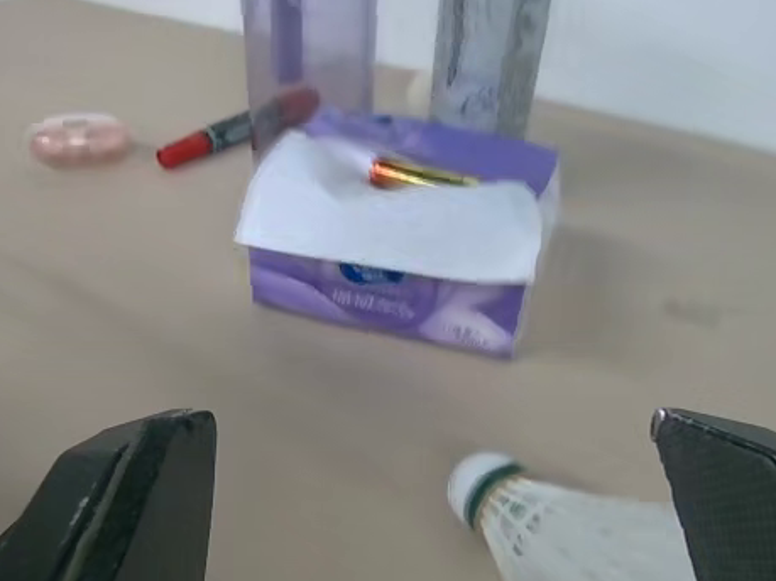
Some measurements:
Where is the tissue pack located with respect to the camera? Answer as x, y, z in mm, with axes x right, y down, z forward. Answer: (23, -42, 263)
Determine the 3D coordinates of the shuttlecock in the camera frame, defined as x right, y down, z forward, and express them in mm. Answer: (63, 56, 187)
